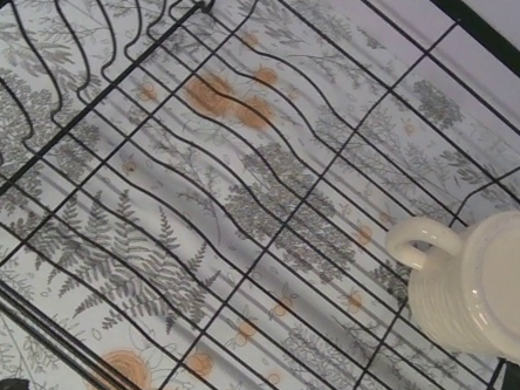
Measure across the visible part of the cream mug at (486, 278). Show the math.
True size ≈ 9.1 cm
Edge pixels: (483, 221), (491, 356)
Size in pixels = sqrt((491 - 483)^2 + (356 - 221)^2) = 135 px
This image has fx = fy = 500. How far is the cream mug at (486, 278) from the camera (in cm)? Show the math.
Distance = focal length * true size / size in pixels = 500 * 9.1 / 135 = 33.7 cm
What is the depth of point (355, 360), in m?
0.405
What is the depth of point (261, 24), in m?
0.463
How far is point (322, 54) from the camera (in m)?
0.473
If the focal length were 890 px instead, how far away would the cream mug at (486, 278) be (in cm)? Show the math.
Distance = focal length * true size / size in pixels = 890 * 9.1 / 135 = 60.0 cm
